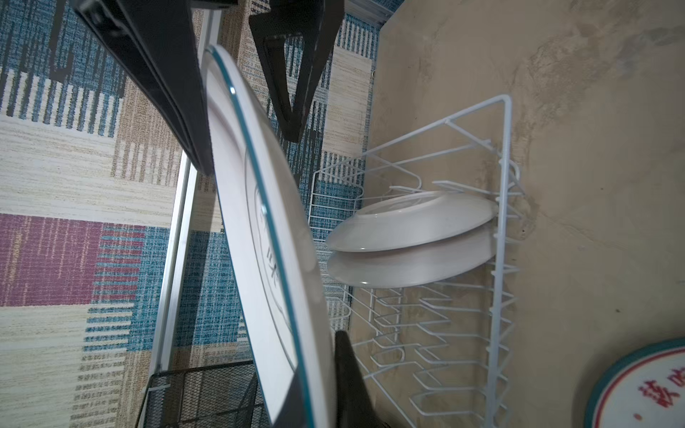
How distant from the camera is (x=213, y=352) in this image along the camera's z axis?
1.639ft

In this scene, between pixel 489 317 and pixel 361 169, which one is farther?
pixel 361 169

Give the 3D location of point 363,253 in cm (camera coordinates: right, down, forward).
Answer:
(3.3, 4.2, 23.1)

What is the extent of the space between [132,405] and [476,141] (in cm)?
71.2

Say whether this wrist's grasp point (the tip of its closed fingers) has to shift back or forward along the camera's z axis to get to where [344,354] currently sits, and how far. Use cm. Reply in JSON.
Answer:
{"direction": "back", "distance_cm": 1.7}

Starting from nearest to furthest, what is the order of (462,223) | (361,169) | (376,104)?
(462,223), (376,104), (361,169)

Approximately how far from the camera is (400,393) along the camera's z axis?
1.281 feet

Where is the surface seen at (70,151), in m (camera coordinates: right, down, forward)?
(-0.442, -0.089, 0.409)

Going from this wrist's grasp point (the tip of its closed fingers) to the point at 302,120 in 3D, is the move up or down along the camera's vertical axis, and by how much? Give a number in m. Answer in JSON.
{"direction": "up", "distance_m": 0.104}

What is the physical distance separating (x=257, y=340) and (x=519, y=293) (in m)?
0.27

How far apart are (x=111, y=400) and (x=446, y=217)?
625 mm

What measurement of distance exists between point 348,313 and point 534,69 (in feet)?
1.73

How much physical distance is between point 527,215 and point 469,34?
0.887 ft

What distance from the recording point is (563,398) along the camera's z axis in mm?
214

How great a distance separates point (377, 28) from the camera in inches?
25.62

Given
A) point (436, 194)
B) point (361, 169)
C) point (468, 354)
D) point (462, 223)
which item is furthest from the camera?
point (361, 169)

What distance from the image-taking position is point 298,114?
0.16m

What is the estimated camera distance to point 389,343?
42.9 cm

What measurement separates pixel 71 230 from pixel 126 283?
0.12 meters

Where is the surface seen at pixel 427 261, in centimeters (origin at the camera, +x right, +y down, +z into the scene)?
(8.3, 4.3, 20.1)

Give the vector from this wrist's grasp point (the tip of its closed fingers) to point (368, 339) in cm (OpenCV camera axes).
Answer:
(8.2, 20.2, 39.5)

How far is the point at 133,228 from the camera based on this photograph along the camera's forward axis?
445mm

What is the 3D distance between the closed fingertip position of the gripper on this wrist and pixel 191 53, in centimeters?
11.6

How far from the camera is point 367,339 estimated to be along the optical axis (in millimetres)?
493

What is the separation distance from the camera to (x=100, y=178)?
42.6cm

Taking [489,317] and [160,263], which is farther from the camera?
[160,263]

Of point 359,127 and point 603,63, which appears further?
point 359,127
